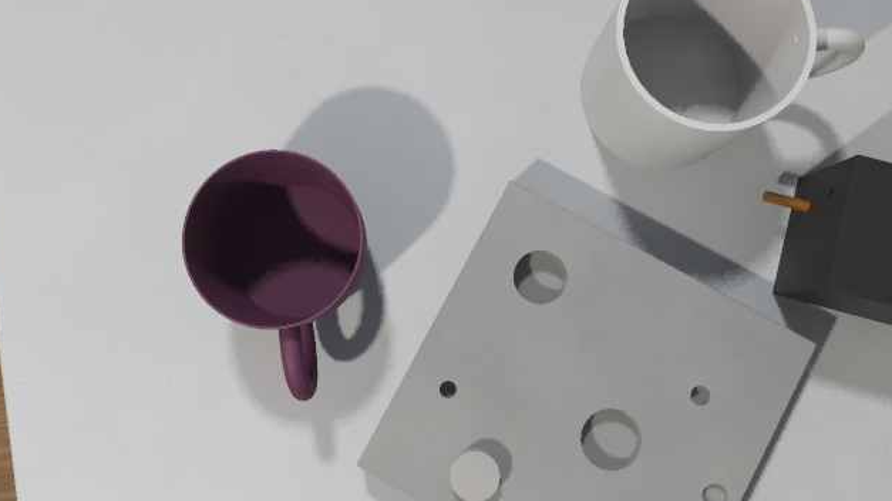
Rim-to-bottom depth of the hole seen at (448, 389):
0.01 m
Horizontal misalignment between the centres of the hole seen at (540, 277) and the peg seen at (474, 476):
0.10 m
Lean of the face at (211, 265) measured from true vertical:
4°
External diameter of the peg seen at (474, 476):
0.02 m
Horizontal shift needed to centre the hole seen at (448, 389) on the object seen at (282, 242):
0.10 m
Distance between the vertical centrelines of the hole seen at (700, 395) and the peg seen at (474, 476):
0.11 m
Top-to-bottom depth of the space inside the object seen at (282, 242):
0.07 m
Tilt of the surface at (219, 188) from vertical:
2°
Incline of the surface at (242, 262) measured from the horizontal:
0°
